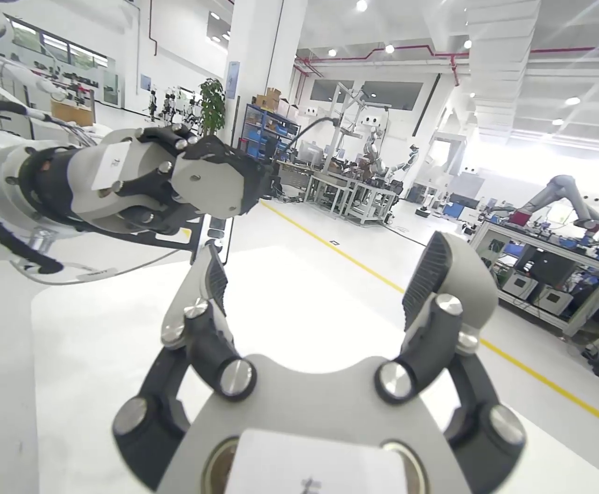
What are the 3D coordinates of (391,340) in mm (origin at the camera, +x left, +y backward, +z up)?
(-194, -540, -284)

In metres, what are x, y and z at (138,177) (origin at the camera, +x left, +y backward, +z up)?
(0.119, -0.139, 0.036)

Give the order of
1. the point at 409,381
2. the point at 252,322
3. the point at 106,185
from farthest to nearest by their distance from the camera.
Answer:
the point at 252,322
the point at 106,185
the point at 409,381

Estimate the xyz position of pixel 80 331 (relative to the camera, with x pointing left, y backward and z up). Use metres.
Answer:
(0.380, -0.332, -0.161)

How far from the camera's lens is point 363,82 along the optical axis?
6296 mm

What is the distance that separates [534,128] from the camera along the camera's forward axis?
16.743 ft

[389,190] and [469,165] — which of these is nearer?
[389,190]

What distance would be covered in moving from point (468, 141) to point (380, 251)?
526.9 centimetres

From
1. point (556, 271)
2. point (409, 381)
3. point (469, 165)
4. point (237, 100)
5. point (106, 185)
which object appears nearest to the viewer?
point (409, 381)

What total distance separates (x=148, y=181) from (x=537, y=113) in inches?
305.74

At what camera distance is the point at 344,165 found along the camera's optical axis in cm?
461.4

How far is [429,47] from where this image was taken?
490.8cm

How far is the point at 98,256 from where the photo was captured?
1.382 m

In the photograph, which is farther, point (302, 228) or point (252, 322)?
point (302, 228)

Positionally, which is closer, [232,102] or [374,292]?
[374,292]

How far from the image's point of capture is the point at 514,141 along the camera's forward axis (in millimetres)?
5394

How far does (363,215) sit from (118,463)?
13.806 ft

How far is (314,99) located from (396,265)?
241.05 inches

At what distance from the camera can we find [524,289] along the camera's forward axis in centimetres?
251.3

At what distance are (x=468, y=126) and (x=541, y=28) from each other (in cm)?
235.3

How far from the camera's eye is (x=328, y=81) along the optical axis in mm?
6549

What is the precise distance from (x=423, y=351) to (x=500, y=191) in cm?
712.5

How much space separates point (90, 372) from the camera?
0.290 metres
